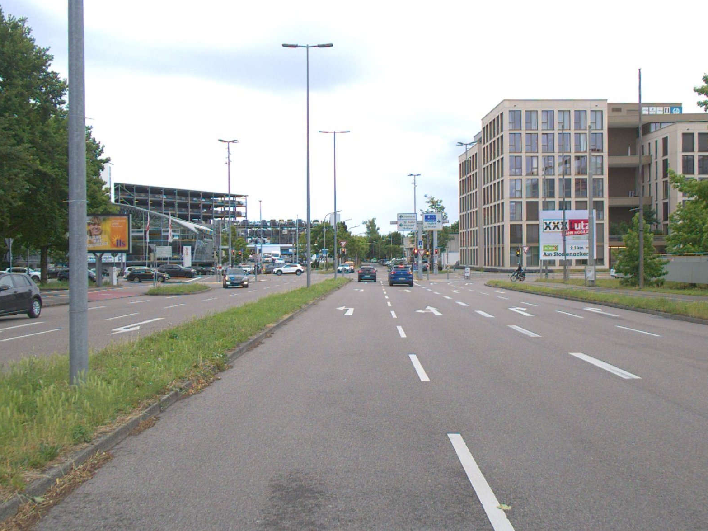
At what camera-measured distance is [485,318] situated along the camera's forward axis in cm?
2142

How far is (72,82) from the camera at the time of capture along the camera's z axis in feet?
25.8

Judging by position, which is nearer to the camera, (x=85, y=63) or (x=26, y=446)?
(x=26, y=446)

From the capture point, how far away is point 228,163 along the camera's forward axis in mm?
77433

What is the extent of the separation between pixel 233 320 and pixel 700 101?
21.0m

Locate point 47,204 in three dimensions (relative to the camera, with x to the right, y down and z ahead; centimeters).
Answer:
(-2265, -429, 5438)

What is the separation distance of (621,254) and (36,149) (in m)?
41.3

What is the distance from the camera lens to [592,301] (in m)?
30.2

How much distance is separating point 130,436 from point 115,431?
0.26 m

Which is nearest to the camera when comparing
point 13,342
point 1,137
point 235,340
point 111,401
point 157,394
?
point 111,401

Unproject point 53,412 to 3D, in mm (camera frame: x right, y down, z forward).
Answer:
(-2535, 1184, 6218)

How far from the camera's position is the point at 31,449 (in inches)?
207

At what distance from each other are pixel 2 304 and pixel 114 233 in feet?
115

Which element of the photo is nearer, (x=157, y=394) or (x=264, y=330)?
(x=157, y=394)

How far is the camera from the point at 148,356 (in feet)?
35.3

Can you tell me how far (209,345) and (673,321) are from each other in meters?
14.4

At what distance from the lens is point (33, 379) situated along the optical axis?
25.1ft

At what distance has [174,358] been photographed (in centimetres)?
1011

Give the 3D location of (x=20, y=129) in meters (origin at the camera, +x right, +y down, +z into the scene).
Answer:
(-23.48, -9.15, 51.81)

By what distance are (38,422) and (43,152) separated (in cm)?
5290

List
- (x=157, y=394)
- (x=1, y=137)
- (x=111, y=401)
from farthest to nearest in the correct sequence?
(x=1, y=137) > (x=157, y=394) > (x=111, y=401)

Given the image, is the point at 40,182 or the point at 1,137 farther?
the point at 40,182

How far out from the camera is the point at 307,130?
124 feet
